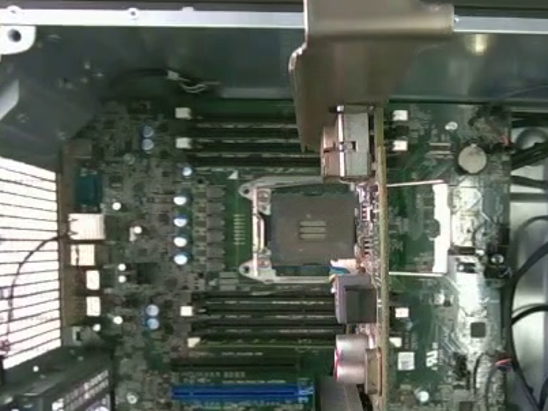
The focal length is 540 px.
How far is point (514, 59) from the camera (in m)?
0.278
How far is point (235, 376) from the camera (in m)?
0.384
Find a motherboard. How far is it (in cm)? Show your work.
Position in the image: (229, 236)
Opposite edges: (86, 301), (498, 284)
Span in pixels = √((498 - 86)² + (301 - 284)²) = 412 px
Real span ≈ 28.9 cm
Distance from the camera = focal length × real span / span in pixels = 540 × 28.9 / 412 = 37.9 cm
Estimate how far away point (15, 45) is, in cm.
22.6
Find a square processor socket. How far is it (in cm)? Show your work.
Position in the image: (313, 226)
Opposite edges: (312, 195), (312, 264)
Span in pixels = 264 - 195 = 69 px
Real span ≈ 4.9 cm
Distance from the camera = focal length × real span / span in pixels = 540 × 4.9 / 69 = 38.3 cm
